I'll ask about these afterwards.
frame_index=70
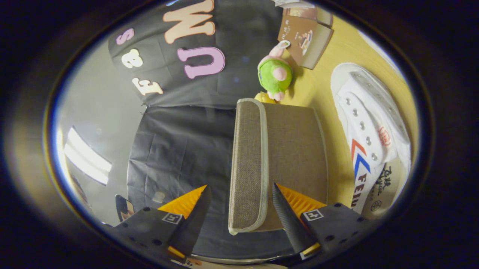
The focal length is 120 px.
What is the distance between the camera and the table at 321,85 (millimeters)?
about 200 mm
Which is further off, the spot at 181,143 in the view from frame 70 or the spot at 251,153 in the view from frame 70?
the spot at 181,143 in the view from frame 70
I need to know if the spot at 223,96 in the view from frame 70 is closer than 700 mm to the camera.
no
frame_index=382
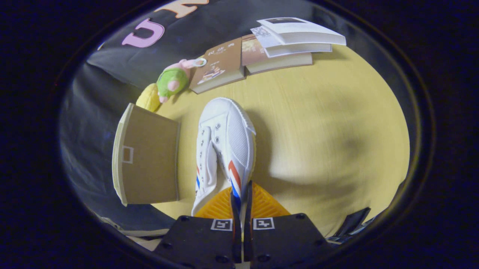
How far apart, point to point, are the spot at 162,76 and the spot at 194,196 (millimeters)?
about 453 mm
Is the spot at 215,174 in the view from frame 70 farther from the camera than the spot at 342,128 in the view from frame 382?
yes
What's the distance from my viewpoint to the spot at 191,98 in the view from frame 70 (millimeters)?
about 1007 mm
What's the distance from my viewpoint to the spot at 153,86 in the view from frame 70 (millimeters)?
about 843 mm
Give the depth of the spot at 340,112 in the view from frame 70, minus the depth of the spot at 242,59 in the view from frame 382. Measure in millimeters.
-94 mm
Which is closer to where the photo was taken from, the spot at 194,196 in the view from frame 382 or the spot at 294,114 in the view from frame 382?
the spot at 294,114 in the view from frame 382
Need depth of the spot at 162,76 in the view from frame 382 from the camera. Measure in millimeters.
about 308 mm
